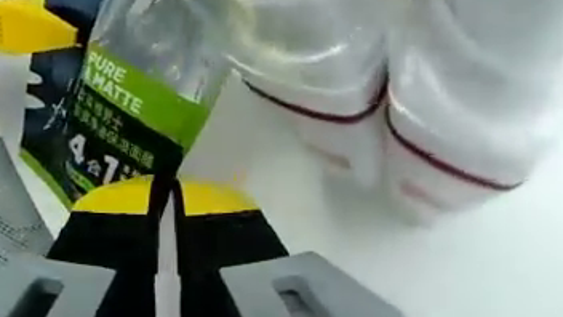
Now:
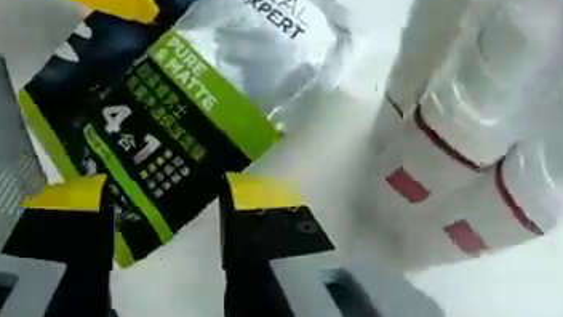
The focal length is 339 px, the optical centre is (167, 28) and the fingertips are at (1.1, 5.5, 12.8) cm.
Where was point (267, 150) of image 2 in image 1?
[199, 133]
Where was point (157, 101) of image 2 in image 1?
[98, 121]
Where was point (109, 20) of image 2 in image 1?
[45, 57]
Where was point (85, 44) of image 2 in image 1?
[41, 88]
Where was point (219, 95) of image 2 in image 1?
[142, 93]
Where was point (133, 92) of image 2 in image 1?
[80, 119]
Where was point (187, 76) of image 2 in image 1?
[111, 86]
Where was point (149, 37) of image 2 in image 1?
[79, 60]
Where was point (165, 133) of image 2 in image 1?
[116, 149]
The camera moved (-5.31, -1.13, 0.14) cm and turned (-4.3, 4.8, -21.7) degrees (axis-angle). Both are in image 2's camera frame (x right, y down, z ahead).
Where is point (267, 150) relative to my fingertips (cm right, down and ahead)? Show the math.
Match in image 1: (199, 133)
Lens distortion: significant, but it mostly cancels in the depth
Corrected for the turn = (199, 133) rotated by (4.3, -4.8, 21.7) degrees = (135, 105)
Disparity in x = 135 - 267 = -132 px
Pixels from centre = 135 - 167 = -32 px
Depth = (focal length * move right - pixels from centre * move ahead) / disparity = (339 * (-5.31) - (-32) * 0.14) / (-132) = (-1800.09 - (-4.48)) / (-132) = -1795.61 / (-132) = 13.6 cm
Right of the camera ≈ 4.3 cm
Down from the camera ≈ 5.3 cm
Offset = (right, down, depth) - fingertips = (4.3, 5.3, 13.6) - (1.1, 5.5, 12.8) = (3.2, -0.2, 0.8) cm
Between the fingers? maybe
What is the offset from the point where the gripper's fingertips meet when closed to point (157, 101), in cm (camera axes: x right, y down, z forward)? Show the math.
Match in image 1: (98, 121)
Lens distortion: small
Corrected for the turn = (98, 121) rotated by (4.3, -4.8, 21.7) degrees = (44, 59)
Disparity in x = 44 - 157 = -113 px
Pixels from centre = 44 - 167 = -123 px
Depth = (focal length * move right - pixels from centre * move ahead) / disparity = (339 * (-5.31) - (-123) * 0.14) / (-113) = (-1800.09 - (-17.22)) / (-113) = -1782.87 / (-113) = 15.8 cm
Right of the camera = (x - centre x) * depth / focal length = (157 - 167) * 15.8 / 339 = -0.5 cm
Down from the camera = (y - centre y) * depth / focal length = (101 - 28) * 15.8 / 339 = 3.4 cm
Offset = (right, down, depth) - fingertips = (-0.5, 3.4, 15.8) - (1.1, 5.5, 12.8) = (-1.6, -2.1, 3.0) cm
Between the fingers? no
